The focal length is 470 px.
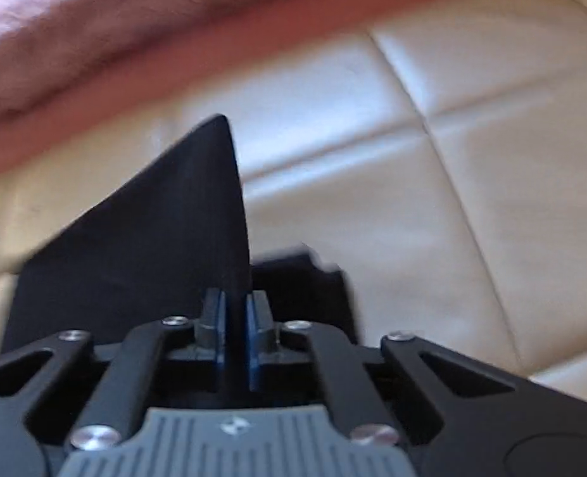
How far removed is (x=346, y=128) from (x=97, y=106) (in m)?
0.28

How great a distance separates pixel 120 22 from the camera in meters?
0.43

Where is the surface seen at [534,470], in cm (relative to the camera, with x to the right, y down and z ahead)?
(3.2, 3.1, 5.1)

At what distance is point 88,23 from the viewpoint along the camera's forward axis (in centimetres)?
43.1

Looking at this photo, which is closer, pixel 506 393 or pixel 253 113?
pixel 506 393

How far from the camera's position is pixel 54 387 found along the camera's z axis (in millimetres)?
67

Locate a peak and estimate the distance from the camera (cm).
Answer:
[219,143], 16.8 cm

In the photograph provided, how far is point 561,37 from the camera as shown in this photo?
0.996ft

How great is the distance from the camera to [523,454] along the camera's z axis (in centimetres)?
5.4

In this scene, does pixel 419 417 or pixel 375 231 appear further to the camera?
pixel 375 231

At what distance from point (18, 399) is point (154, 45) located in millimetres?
472

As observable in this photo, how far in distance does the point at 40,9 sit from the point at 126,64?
0.427 feet

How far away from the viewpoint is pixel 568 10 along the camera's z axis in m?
0.32

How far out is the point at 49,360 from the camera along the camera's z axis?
0.251 ft

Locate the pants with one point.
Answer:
[154, 244]

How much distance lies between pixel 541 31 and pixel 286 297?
0.30 metres

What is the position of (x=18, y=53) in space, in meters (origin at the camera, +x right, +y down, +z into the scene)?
(-0.313, -0.207, 0.442)

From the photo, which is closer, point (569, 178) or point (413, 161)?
point (569, 178)

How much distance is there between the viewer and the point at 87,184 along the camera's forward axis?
0.39m
